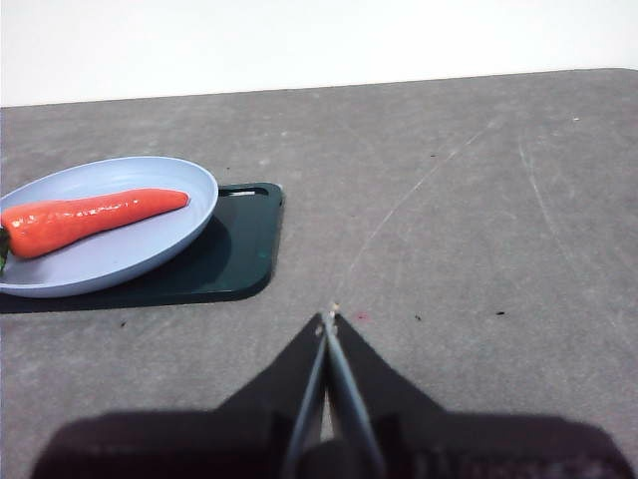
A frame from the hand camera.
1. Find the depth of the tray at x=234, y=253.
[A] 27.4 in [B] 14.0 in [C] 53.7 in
[B]
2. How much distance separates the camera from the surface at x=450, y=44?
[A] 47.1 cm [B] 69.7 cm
[B]
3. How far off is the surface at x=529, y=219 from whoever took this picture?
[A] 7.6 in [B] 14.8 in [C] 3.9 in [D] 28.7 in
[B]
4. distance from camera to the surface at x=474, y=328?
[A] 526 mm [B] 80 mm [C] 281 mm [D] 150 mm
[C]
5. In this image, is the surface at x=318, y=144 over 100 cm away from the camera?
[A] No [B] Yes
[A]
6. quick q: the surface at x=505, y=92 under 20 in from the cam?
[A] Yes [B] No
[B]
